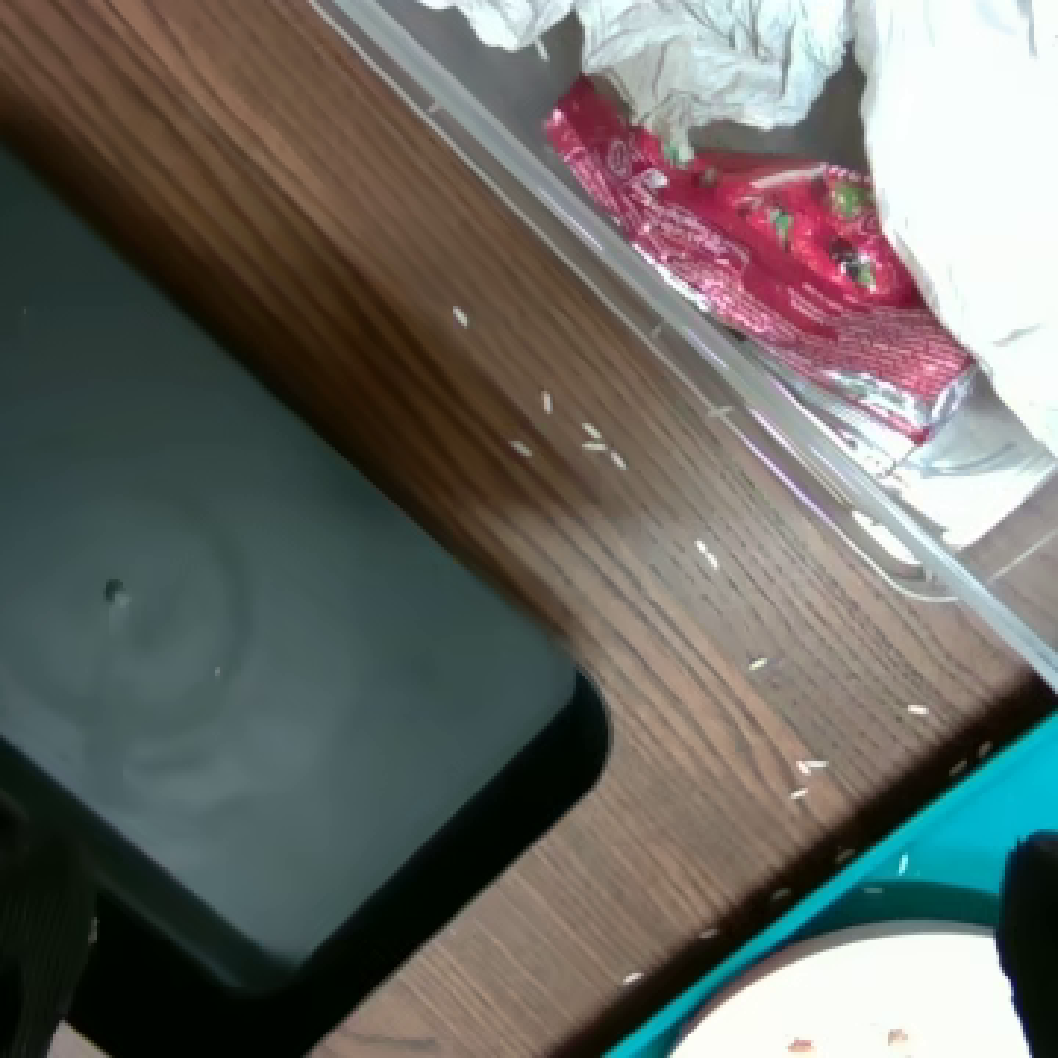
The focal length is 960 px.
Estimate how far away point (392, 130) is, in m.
0.26
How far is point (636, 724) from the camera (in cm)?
29.7
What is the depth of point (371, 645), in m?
0.29
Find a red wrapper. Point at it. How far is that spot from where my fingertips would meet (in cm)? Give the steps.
Where the fingertips would meet: at (538, 869), depth ≈ 9.5 cm
Red wrapper: at (753, 224), depth ≈ 23.5 cm
Ahead = object depth − fingertip depth = 23.5 − 9.5 = 14.0 cm
Right of the fingertips ≈ 5.1 cm
Down from the fingertips ≈ -10.9 cm
Straight-line distance = √(ahead² + right² + down²) = √(14.0² + 5.1² + (-10.9)²) = 18.5 cm
